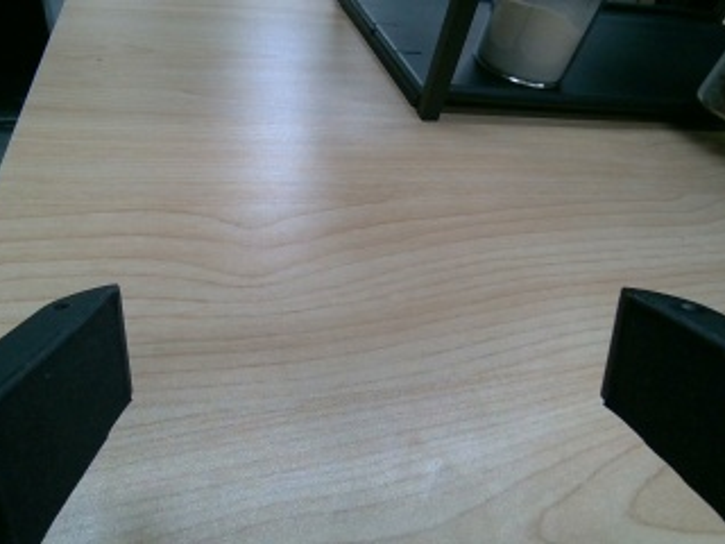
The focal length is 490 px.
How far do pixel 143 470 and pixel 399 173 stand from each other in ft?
0.533

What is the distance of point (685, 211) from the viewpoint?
0.827ft

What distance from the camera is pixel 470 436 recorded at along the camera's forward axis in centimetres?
13.9

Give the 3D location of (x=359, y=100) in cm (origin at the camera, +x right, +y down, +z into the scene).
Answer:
(-0.2, -9.4, 27.2)

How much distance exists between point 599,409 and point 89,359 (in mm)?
143

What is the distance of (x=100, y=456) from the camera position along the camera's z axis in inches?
4.43

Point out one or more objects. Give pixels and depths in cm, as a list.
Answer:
- rack leg (447, 57): 24.8 cm

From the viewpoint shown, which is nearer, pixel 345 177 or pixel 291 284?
pixel 291 284

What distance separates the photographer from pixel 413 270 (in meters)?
0.182

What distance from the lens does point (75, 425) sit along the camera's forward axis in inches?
2.68

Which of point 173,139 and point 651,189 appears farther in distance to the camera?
point 651,189

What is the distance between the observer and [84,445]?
0.235 ft

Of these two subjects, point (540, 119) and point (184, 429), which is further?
point (540, 119)

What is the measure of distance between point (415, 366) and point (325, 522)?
0.178 ft

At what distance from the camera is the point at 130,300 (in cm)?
14.7

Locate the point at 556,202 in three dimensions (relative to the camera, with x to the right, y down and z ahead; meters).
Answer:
(0.089, -0.032, 0.235)

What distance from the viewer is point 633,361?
90 mm

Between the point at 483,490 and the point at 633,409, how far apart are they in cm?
5.2
